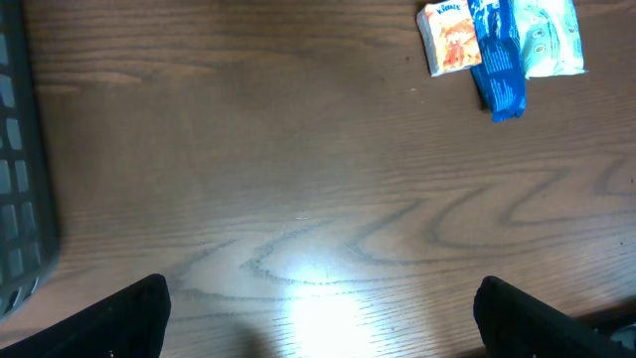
(1) lateral delta fingertips to the blue packet located at 498,75
Give it in m. Tell me briefly.
Solution: Should be 0.203 m right.
(2) For pointing straight at the blue packet located at 498,75, is the needed shift up or down in the camera frame? Tell me briefly.
Solution: In the picture, up.
(3) Where does the pale green packet located at 544,16 lie vertically with respect to the gripper's line of approach, according to the wrist camera? Give it in m. Tell me briefly.
Solution: Just 0.080 m up.
(4) is the pale green packet located at 544,16 more right than the gripper fingers
Solution: yes
